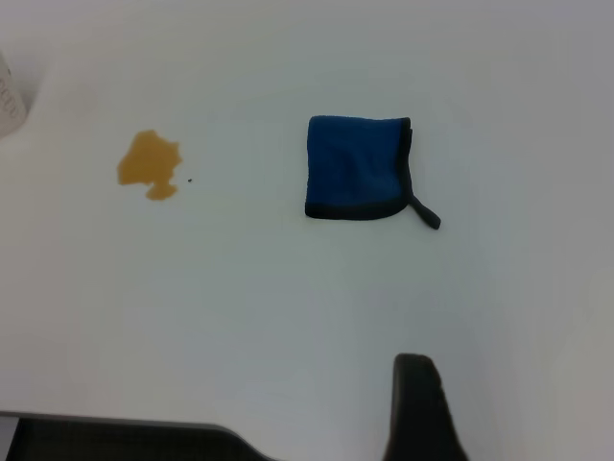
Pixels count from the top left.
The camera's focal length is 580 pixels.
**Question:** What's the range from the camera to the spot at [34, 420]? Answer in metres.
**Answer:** 0.469 m.

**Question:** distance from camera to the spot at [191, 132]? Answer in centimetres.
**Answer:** 62.7 cm.

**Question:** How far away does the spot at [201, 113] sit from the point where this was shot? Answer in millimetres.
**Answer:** 641 mm.

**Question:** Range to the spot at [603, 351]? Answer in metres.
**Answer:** 0.475 m.

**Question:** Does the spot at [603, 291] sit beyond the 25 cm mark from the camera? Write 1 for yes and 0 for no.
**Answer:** 1

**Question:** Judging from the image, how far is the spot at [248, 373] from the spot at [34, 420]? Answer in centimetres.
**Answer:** 17.3 cm.

